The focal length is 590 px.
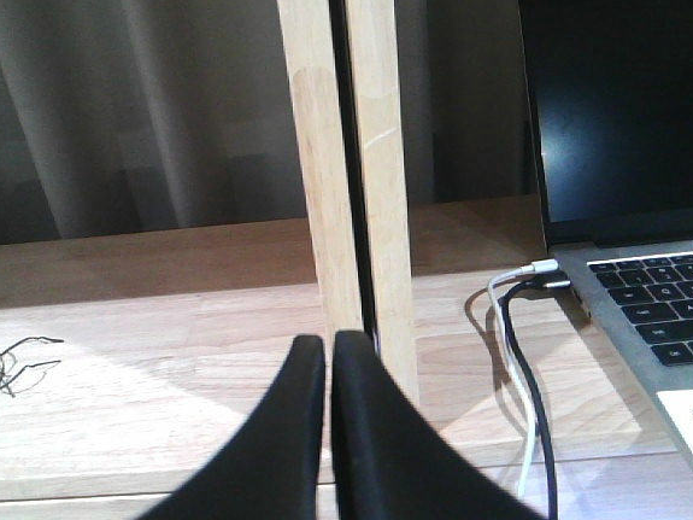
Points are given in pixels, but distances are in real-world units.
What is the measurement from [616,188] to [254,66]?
366mm

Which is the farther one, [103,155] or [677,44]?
[103,155]

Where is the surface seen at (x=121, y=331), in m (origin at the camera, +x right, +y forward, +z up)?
(-0.165, 0.439, -0.052)

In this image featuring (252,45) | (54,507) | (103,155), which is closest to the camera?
(54,507)

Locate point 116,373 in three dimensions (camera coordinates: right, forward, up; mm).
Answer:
(-151, 394, -74)

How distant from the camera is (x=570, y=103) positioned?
45.0 cm

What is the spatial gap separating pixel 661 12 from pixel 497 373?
300 millimetres

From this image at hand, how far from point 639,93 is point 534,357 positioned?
0.733ft

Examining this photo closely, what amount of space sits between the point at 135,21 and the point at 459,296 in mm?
392

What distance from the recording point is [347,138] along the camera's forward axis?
246mm

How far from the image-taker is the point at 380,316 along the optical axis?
0.284 metres

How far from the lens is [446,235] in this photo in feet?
1.703

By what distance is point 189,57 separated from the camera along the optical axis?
59.0 centimetres

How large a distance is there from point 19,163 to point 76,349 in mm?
350

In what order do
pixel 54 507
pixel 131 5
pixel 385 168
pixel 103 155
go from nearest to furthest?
pixel 385 168, pixel 54 507, pixel 131 5, pixel 103 155

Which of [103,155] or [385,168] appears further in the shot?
[103,155]

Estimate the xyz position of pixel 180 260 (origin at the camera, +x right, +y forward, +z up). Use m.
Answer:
(-0.148, 0.530, 0.000)

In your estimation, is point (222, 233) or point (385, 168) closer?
point (385, 168)

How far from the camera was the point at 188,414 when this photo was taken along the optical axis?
1.162 feet

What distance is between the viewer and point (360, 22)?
0.713 ft

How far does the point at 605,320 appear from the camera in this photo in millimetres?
374

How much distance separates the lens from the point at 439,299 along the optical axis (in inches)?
17.06

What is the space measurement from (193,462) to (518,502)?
0.287 meters
